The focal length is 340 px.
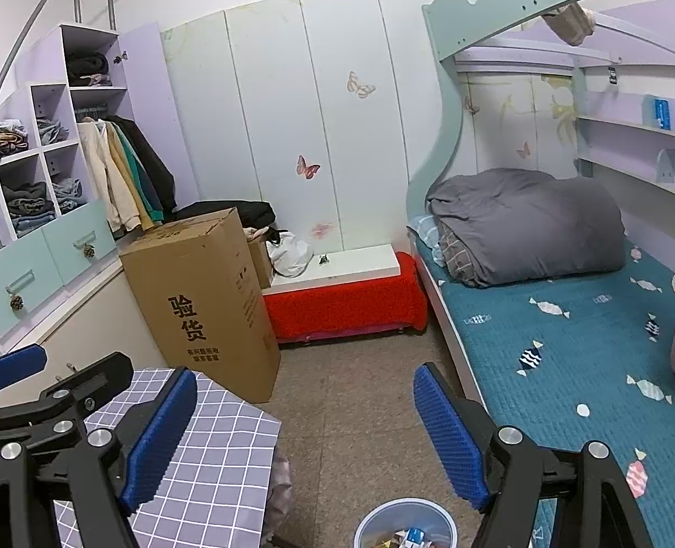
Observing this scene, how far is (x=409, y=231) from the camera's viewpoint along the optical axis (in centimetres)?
183.6

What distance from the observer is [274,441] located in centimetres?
44.8

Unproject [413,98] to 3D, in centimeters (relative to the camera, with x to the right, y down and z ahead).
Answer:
(40.1, -88.1, 152.3)

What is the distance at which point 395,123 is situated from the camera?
1587 mm

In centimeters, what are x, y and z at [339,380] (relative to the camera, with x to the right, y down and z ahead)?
(1.3, 49.2, 151.8)

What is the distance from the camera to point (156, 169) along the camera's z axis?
1.477 metres

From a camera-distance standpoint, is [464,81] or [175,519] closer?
[175,519]

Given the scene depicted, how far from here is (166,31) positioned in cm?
132.4

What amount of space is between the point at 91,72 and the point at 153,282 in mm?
1179

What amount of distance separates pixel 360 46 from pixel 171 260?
1.336 metres

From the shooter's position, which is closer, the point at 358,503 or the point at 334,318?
the point at 358,503

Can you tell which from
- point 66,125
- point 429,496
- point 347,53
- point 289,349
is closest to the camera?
point 429,496

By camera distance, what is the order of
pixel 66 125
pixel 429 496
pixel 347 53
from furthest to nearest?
pixel 347 53
pixel 66 125
pixel 429 496

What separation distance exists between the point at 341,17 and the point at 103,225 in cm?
149.6

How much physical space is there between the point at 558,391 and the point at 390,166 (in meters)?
1.331

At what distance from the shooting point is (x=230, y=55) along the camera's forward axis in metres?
1.420

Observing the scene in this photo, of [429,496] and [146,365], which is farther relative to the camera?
[146,365]

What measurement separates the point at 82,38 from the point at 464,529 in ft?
8.438

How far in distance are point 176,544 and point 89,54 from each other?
2.047 metres

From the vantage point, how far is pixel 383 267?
1.598 meters

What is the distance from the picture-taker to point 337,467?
108.4cm

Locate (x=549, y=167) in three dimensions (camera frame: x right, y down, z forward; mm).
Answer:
(1237, -610, 1611)

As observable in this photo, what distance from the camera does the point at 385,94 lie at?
152.1 centimetres
